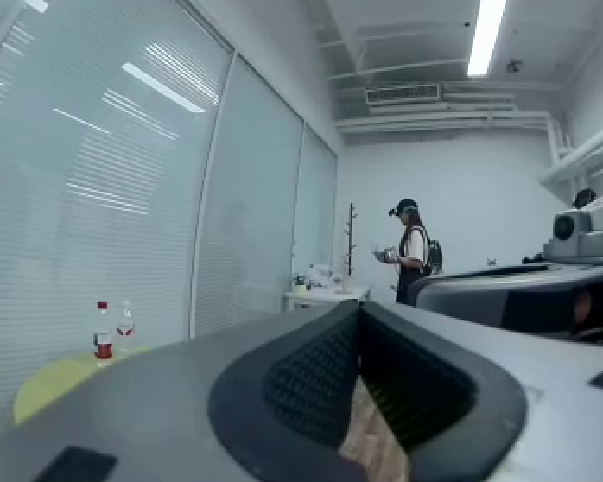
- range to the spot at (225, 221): 1.65 metres
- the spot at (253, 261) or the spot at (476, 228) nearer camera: the spot at (253, 261)
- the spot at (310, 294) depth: 2.35 metres
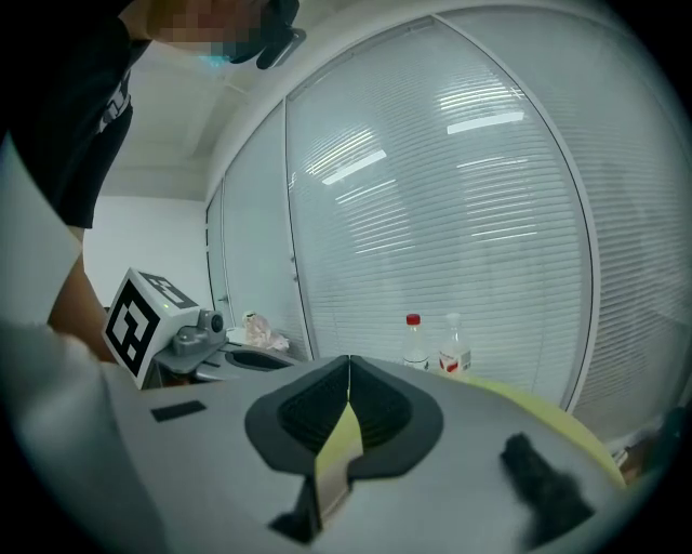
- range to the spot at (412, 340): 0.35 metres
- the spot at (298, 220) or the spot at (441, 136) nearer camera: the spot at (441, 136)
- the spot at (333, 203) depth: 0.67 metres
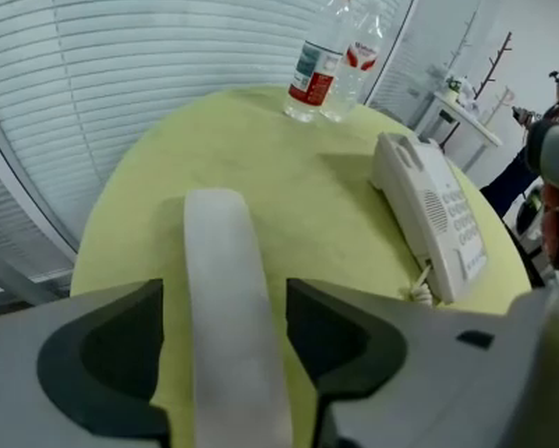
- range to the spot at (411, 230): 0.25 metres
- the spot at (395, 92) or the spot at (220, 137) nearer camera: the spot at (220, 137)
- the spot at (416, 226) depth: 0.24 metres
